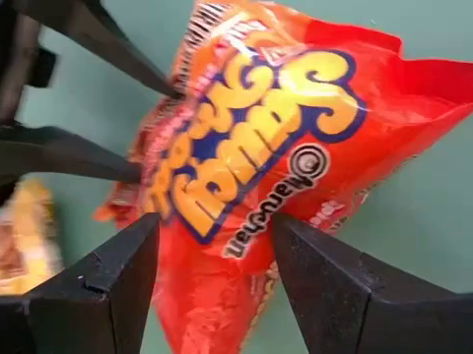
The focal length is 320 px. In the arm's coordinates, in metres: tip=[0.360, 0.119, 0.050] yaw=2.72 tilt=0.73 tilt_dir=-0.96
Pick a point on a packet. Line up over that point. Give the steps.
Packet: pixel (293, 147)
Going straight down, the gripper lands at: (226, 230)
Offset right in the image ≈ 0.023 m
Offset up in the image ≈ 0.028 m
Image right, in the arm's axes = (cos(yaw), sin(yaw)) = (cos(2.72), sin(2.72)) = (-0.912, 0.409)
Image up, in the arm's axes = (-sin(yaw), cos(yaw)) = (-0.409, -0.912)
Move = offset right × image right + offset up × image up = 0.023 × (-0.912, 0.409) + 0.028 × (-0.409, -0.912) = (-0.032, -0.016) m
New position = tip + move = (0.360, 0.119) + (-0.032, -0.016) = (0.328, 0.103) m
Length of the move = √((-0.032)² + (-0.016)²) = 0.036 m
Lined up to begin with (within 0.02 m)? 0.036 ≥ 0.02, so no
